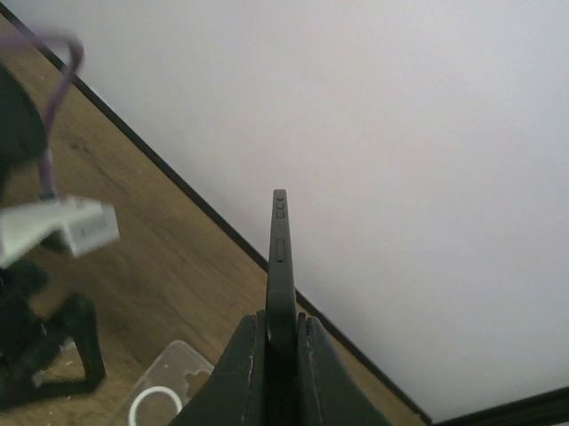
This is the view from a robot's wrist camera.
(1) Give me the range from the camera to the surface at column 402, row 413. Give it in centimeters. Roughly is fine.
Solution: 57 cm
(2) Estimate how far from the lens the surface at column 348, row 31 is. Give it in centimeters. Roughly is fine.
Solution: 42 cm
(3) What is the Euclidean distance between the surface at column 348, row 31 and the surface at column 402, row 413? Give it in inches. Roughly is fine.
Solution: 23 in
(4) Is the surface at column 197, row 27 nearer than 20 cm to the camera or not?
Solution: no
